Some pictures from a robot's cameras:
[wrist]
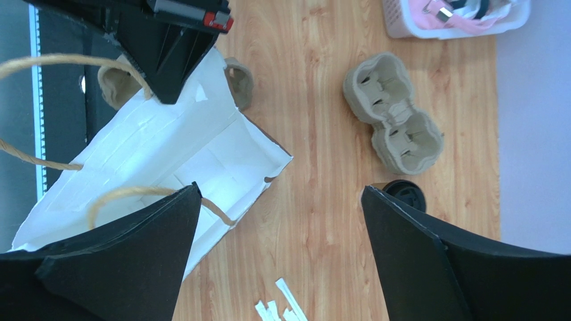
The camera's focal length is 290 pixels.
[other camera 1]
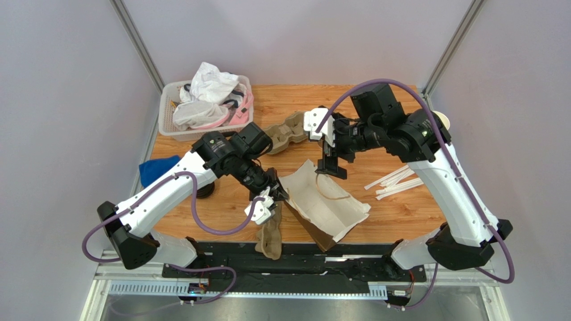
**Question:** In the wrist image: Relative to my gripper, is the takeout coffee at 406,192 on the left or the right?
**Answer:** Right.

